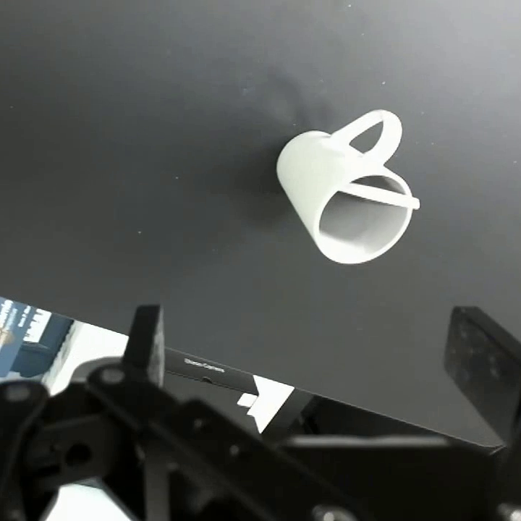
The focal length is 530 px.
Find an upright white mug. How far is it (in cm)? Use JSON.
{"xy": [312, 174], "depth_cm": 45.5}
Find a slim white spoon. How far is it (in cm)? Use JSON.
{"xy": [379, 196], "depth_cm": 44.8}
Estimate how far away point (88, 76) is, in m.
0.456
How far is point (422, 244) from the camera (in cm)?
63.1
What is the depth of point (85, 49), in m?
0.445
